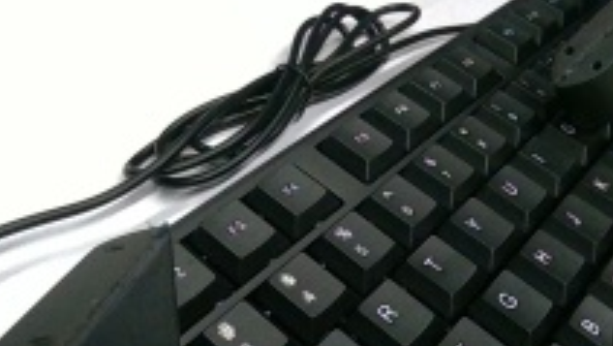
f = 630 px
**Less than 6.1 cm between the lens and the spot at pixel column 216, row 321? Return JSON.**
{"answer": false}

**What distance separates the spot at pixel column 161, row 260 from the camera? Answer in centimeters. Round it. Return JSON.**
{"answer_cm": 9}

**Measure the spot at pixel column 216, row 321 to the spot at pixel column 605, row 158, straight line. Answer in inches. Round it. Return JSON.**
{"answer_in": 5}

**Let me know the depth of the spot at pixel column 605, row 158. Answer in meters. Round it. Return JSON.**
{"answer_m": 0.19}

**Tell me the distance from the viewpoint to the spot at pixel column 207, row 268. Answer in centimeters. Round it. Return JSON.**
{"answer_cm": 14}

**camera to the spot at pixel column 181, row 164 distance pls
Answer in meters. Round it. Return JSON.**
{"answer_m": 0.18}

